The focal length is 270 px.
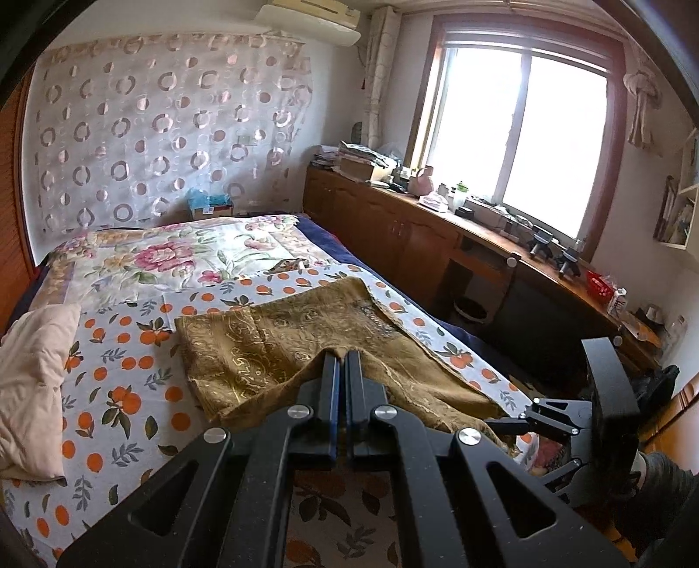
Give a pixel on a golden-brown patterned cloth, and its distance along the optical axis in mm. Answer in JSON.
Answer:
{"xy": [280, 354], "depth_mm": 285}

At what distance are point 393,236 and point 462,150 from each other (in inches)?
34.30

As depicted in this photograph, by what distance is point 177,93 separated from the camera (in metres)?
1.200

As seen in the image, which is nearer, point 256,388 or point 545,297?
point 256,388

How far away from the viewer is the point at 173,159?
4.843 ft

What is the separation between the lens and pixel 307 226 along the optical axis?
4.814ft

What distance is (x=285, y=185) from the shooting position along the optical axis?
2130 millimetres

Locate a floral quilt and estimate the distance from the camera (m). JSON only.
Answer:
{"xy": [175, 258], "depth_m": 0.931}

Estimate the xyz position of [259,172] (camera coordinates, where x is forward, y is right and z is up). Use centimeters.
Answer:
(193.2, -65.5, 97.5)

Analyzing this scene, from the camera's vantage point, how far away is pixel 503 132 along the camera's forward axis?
1.332 m

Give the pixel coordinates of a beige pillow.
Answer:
(31, 372)

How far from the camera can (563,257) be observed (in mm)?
1019

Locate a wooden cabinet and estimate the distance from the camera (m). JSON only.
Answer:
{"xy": [437, 236], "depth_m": 1.430}

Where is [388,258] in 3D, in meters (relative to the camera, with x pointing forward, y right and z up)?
(1.737, 0.302, 0.243)

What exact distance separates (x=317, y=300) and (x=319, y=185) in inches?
77.76

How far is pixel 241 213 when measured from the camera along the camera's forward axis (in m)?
1.940

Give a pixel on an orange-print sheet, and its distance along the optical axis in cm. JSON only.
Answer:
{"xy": [131, 376], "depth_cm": 22.6}

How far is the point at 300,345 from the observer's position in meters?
0.300

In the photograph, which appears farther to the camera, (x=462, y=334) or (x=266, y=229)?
(x=266, y=229)

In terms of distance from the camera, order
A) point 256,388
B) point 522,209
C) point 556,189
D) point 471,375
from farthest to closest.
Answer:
point 522,209
point 556,189
point 471,375
point 256,388

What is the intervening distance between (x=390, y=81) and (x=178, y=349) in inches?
95.11

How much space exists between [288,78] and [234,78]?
1.437 ft
